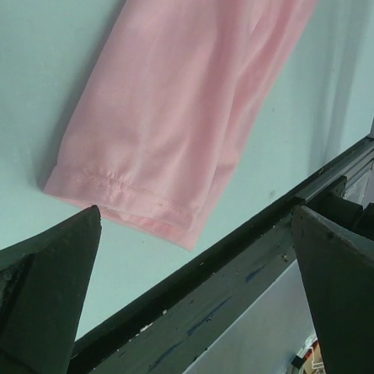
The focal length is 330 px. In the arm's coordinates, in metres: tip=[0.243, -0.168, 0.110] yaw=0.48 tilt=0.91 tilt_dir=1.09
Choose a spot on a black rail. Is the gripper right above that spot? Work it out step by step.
Black rail: at (261, 240)
Spot straight below the gripper: (91, 164)
Offset right in the picture ≈ 0.246 m
Offset up in the picture ≈ -0.194 m
Picture right, in the arm's axes = (cos(yaw), sin(yaw)) = (cos(0.48), sin(0.48)) = (0.887, 0.462)
Picture up, in the arm's axes = (-sin(yaw), cos(yaw)) = (-0.462, 0.887)
Move = offset right × picture right + offset up × picture up = 0.246 × (0.887, 0.462) + (-0.194) × (-0.462, 0.887) = (0.308, -0.058) m
New position = tip + move = (0.243, -0.168) + (0.308, -0.058) = (0.551, -0.226) m
Length of the move = √(0.308² + (-0.058)²) = 0.313 m
Lined up (within 0.02 m)? 0.313 ≥ 0.02, so no
